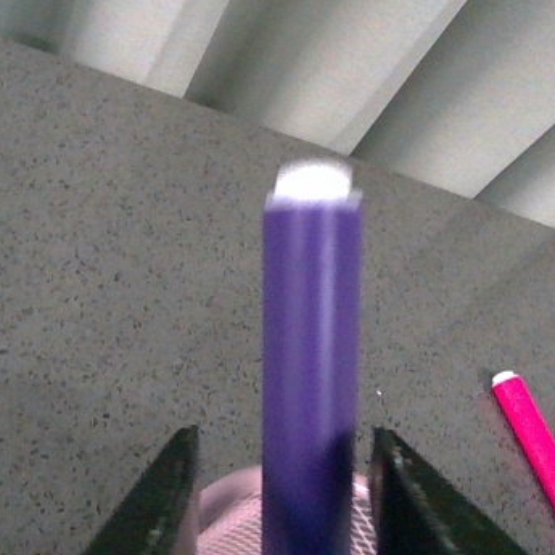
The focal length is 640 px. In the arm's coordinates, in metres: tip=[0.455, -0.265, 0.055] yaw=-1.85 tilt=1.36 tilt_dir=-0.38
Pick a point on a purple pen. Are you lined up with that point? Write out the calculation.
Purple pen: pixel (314, 211)
Where the gripper would land, going straight down: (276, 453)
Gap right in the picture ≈ -0.011 m, ignoring height (the point only appears right of the landing spot because of the viewpoint)
Gap up in the picture ≈ 0.017 m
Picture right, in the arm's axes = (cos(yaw), sin(yaw)) = (cos(-1.85), sin(-1.85)) = (-0.276, -0.961)
Picture up, in the arm's axes = (-sin(yaw), cos(yaw)) = (0.961, -0.276)
Move = gap right * picture right + gap up * picture up = -0.011 * (-0.276, -0.961) + 0.017 * (0.961, -0.276) = (0.019, 0.006) m
Target = tip + move = (0.455, -0.265) + (0.019, 0.006) = (0.474, -0.259) m
Length of the move = sqrt(0.019^2 + 0.006^2) = 0.01992 m
Lined up (within 0.02 m)? 0.01992 < 0.02, so yes
